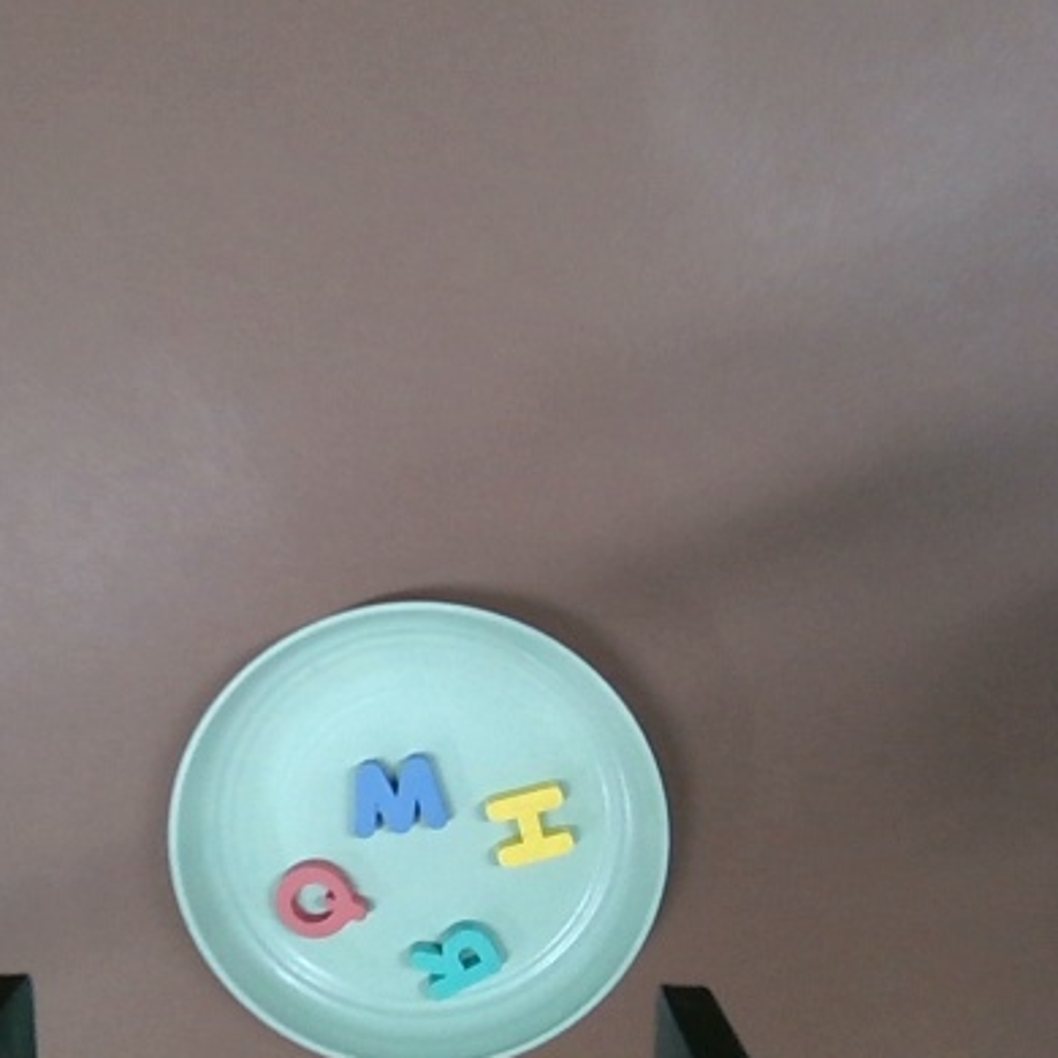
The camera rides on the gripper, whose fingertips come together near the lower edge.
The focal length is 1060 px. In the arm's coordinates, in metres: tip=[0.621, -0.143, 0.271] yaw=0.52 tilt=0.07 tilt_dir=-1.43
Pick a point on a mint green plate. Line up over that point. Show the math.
Mint green plate: at (451, 682)
Going straight down, the gripper lands at: (407, 689)
Gap right in the picture ≈ 0.018 m
Gap up in the picture ≈ 0.003 m
Picture right, in the arm's axes = (cos(yaw), sin(yaw)) = (cos(0.52), sin(0.52)) = (0.868, 0.497)
Picture up, in the arm's axes = (-sin(yaw), cos(yaw)) = (-0.497, 0.868)
Move = gap right × picture right + gap up × picture up = 0.018 × (0.868, 0.497) + 0.003 × (-0.497, 0.868) = (0.014, 0.012) m
New position = tip + move = (0.621, -0.143) + (0.014, 0.012) = (0.635, -0.131) m
Length of the move = √(0.014² + 0.012²) = 0.018 m
Lined up before moving (within 0.02 m)? 0.018 < 0.02, so yes
